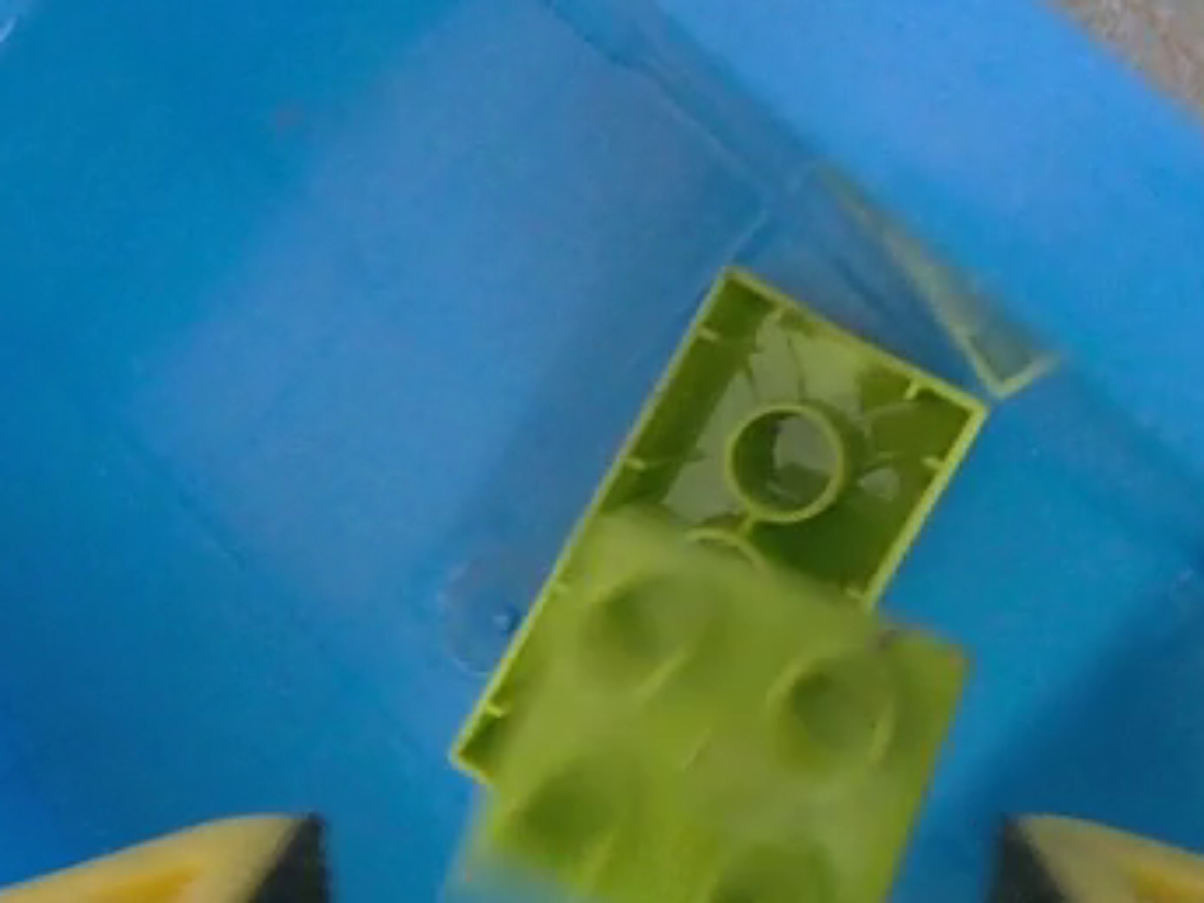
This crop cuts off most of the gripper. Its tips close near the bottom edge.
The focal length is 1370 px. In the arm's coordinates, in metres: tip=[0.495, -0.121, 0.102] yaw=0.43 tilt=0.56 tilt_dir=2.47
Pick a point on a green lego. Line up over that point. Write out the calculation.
Green lego: pixel (792, 446)
Where the gripper would land: (833, 677)
Gap right in the image ≈ -0.001 m
Gap up in the image ≈ 0.029 m
Image right, in the arm's axes = (cos(yaw), sin(yaw)) = (cos(0.43), sin(0.43)) = (0.909, 0.417)
Image up, in the arm's axes = (-sin(yaw), cos(yaw)) = (-0.417, 0.909)
Move = gap right · image right + gap up · image up = -0.001 · (0.909, 0.417) + 0.029 · (-0.417, 0.909) = (-0.013, 0.026) m
New position = tip + move = (0.495, -0.121) + (-0.013, 0.026) = (0.482, -0.095) m
Distance to move = √((-0.013)² + 0.026²) = 0.029 m
Lined up already (within 0.02 m)? 0.029 ≥ 0.02, so no
